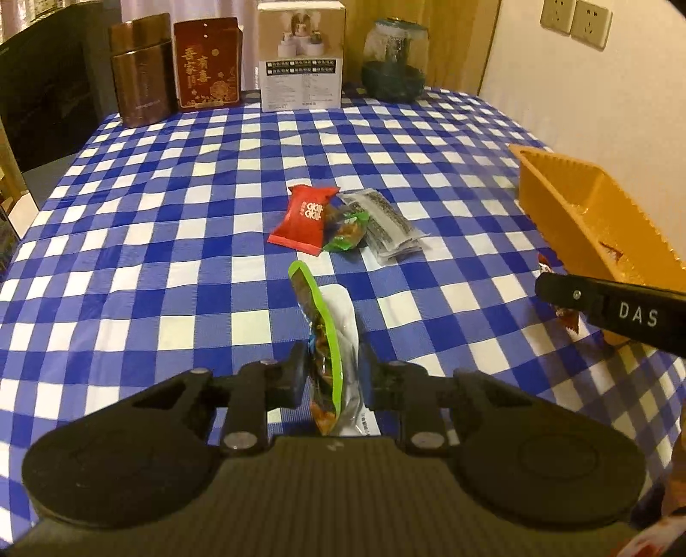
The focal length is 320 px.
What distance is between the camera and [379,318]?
23.5cm

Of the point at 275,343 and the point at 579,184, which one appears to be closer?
the point at 275,343

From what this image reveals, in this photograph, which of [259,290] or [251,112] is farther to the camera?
[251,112]

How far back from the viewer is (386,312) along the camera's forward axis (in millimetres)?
240

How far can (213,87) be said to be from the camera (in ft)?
1.490

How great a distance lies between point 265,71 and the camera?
43.3cm

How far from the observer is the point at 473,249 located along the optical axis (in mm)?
290

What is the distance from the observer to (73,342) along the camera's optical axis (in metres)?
0.187

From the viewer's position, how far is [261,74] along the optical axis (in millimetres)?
435

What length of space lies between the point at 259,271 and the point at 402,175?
0.712ft

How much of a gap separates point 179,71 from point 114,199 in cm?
27.3

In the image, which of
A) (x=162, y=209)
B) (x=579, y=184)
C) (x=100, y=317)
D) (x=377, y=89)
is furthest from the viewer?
(x=377, y=89)

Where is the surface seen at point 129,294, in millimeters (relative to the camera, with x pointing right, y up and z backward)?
(-168, -20, -225)

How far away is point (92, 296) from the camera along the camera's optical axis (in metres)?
0.217

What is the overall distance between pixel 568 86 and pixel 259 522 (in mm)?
720

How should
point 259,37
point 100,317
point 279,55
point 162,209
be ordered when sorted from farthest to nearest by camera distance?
point 279,55 > point 259,37 > point 162,209 > point 100,317

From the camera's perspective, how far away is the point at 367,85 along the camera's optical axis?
541 millimetres

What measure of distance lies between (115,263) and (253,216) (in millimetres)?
143

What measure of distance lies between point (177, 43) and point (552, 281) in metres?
0.579

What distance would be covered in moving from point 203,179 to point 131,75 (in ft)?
0.921

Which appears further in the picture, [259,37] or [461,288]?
[259,37]

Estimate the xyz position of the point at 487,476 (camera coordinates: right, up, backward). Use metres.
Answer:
(0.029, -0.038, -0.045)

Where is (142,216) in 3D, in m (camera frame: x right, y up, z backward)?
(-0.200, 0.057, -0.289)
